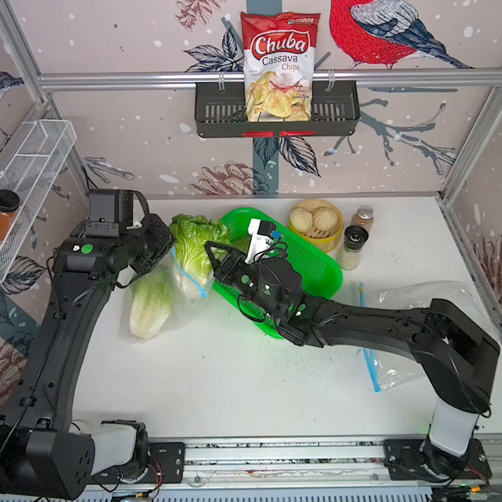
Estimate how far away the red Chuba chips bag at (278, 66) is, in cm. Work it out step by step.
Physical size: about 16.7 cm
Edge pixels: (243, 66), (313, 66)
Size in pixels = 313 - 243 = 70 px
Focal length: about 370 px
Distance from the camera = focal length * physical size / size in pixels = 370 * 16.7 / 70 = 88.3 cm
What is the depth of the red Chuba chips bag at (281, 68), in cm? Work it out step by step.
Physical size: about 24.5 cm
Edge pixels: (281, 14), (281, 122)
Size in pixels = 122 - 14 = 108 px
Distance from the camera = focal length * physical size / size in pixels = 370 * 24.5 / 108 = 83.9 cm
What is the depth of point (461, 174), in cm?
119.6
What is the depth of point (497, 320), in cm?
99.0
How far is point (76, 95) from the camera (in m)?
1.007
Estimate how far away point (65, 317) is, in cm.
44.9
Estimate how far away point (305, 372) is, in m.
0.870
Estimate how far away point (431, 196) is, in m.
1.257
